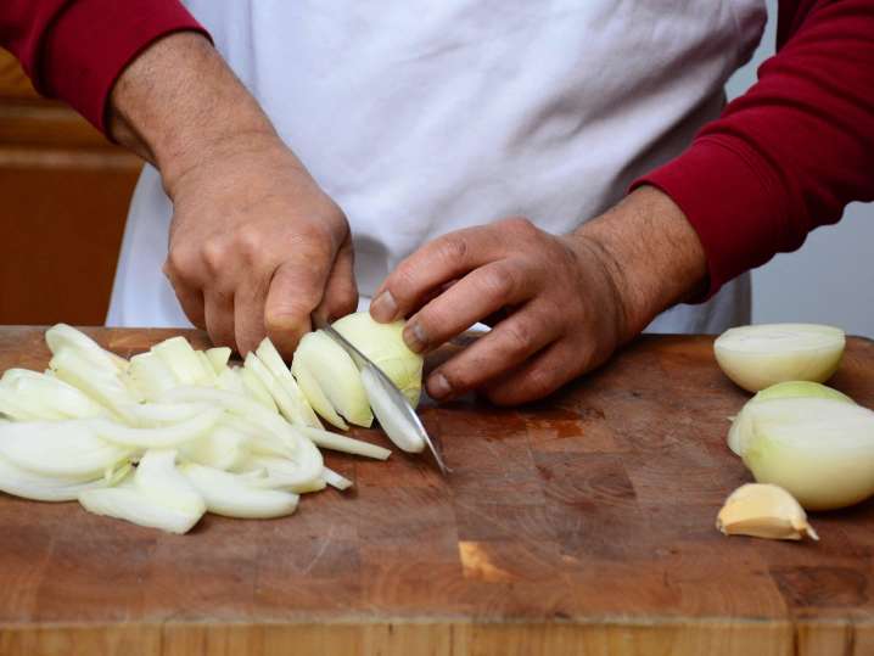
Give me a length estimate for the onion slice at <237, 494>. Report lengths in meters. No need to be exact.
0.06
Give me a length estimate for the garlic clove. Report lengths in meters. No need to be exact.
0.05
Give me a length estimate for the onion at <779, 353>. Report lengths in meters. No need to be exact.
0.08
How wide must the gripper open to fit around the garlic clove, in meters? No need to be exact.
0.03
